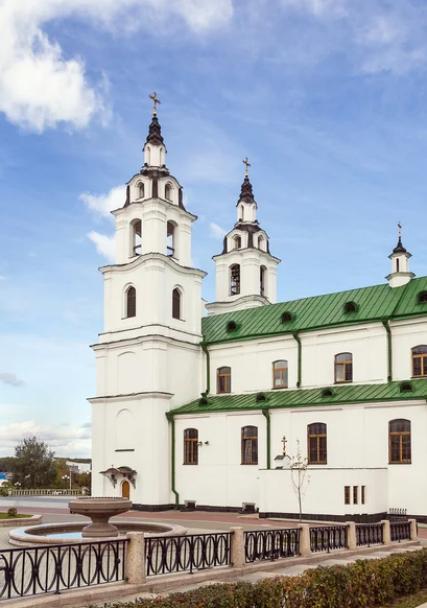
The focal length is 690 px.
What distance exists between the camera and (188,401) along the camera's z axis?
39633 mm

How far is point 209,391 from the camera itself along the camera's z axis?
40290 millimetres

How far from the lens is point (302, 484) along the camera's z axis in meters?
29.8

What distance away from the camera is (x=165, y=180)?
41695 mm

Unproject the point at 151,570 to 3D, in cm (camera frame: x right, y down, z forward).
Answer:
(-115, 497, 1287)

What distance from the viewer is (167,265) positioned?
4036 cm

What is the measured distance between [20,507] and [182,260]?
17.4 metres

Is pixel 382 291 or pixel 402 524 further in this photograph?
pixel 382 291

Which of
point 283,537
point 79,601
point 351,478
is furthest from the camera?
point 351,478

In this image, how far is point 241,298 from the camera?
4791 centimetres

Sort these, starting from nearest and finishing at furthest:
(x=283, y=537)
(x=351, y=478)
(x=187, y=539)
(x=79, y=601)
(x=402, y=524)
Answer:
(x=79, y=601), (x=187, y=539), (x=283, y=537), (x=402, y=524), (x=351, y=478)

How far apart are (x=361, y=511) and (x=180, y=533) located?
458 inches

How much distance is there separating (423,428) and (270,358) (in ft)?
34.9

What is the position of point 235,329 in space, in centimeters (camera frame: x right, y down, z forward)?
(128, 150, 4040)

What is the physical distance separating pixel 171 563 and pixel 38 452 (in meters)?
61.9

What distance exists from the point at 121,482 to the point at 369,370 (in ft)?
49.4

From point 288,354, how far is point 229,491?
7889 mm

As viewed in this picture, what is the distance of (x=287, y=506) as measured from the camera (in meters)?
29.9

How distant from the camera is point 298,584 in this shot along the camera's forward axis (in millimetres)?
11383

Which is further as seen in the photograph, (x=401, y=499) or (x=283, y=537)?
(x=401, y=499)

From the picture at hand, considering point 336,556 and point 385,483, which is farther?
point 385,483

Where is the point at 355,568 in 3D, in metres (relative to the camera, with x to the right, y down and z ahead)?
(2.66, 4.95, 12.90)

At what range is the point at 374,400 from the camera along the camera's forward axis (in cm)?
3100
